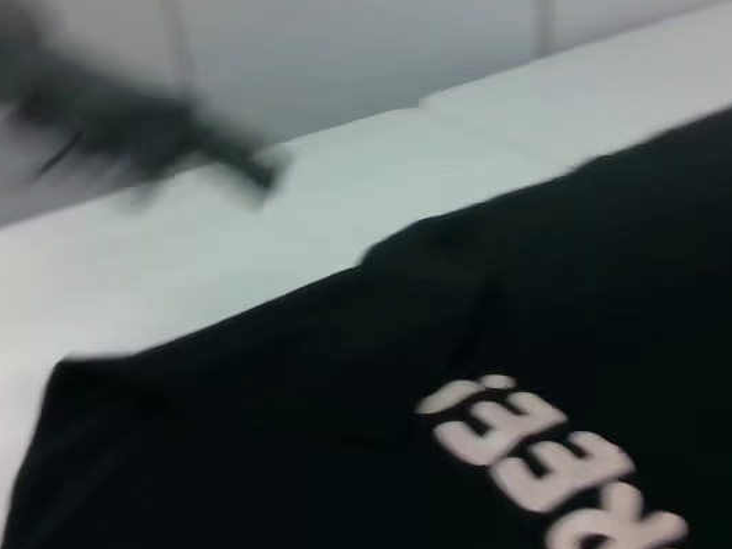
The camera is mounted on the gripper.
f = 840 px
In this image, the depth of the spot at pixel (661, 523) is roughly 0.337 m.
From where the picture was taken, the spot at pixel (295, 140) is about 0.833 m away.
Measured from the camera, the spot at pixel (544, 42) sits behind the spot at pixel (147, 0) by 0.173 m.
